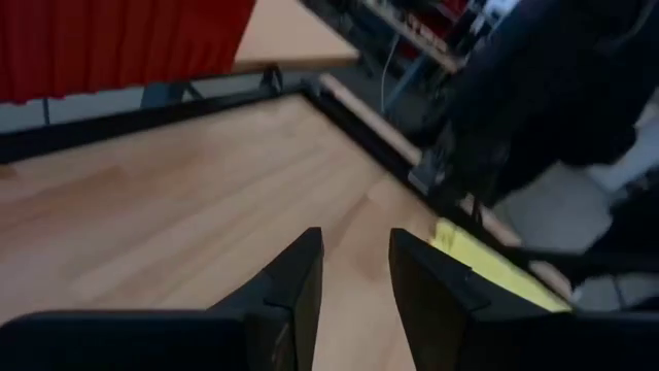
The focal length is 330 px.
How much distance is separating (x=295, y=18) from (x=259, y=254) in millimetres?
741

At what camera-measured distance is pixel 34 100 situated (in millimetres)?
329

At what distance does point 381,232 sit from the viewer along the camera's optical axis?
0.523 meters

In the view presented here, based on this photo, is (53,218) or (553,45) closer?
(53,218)

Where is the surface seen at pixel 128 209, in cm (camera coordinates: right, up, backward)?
(-20.5, -2.1, -33.3)

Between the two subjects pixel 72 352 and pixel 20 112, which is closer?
pixel 72 352

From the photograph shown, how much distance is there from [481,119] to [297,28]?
20.91 inches

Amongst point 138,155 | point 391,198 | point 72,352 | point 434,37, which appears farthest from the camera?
point 434,37

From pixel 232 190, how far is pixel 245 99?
0.677ft

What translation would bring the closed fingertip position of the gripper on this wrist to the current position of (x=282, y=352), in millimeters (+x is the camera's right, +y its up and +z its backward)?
(-18, -6, 58)

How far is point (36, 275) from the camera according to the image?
25.8 centimetres

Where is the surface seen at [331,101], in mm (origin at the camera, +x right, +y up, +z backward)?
(-2, 185, -708)

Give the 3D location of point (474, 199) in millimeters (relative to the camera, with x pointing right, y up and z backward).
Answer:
(282, -21, -660)

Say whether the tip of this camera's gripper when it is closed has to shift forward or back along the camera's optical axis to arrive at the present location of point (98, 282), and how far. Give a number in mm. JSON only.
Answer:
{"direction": "forward", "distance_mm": 167}

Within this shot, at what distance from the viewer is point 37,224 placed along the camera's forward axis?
283 millimetres

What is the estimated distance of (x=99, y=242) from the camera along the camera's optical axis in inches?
11.73

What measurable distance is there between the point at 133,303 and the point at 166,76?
0.269m

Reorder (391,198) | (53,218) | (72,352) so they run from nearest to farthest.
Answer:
1. (72,352)
2. (53,218)
3. (391,198)

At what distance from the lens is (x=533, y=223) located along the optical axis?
3.217 metres

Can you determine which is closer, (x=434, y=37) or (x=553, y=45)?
(x=553, y=45)

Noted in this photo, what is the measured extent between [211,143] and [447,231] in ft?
1.345

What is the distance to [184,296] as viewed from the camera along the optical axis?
12.03 inches

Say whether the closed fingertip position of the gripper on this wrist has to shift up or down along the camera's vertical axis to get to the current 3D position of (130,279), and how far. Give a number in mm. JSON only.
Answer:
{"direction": "down", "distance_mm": 61}

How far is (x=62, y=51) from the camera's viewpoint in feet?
0.960

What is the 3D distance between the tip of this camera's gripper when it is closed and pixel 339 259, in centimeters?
33.7

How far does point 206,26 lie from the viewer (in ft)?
1.319

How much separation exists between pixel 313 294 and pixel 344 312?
32.8cm
